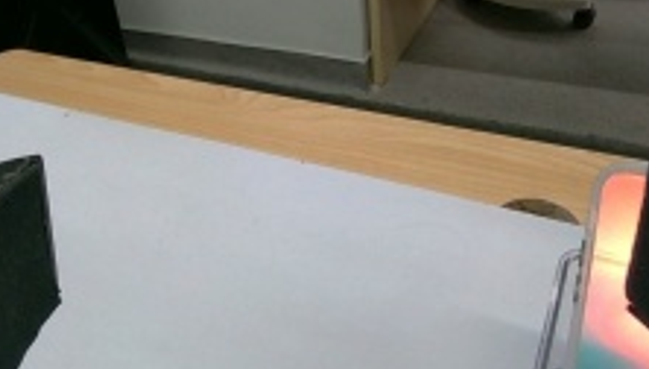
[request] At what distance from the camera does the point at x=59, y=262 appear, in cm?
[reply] ~36.7 cm.
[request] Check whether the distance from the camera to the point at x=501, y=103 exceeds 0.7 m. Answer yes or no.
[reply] Yes.
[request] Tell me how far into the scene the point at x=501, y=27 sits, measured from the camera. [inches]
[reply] ~72.6 in.
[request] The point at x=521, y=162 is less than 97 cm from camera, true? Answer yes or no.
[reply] Yes.
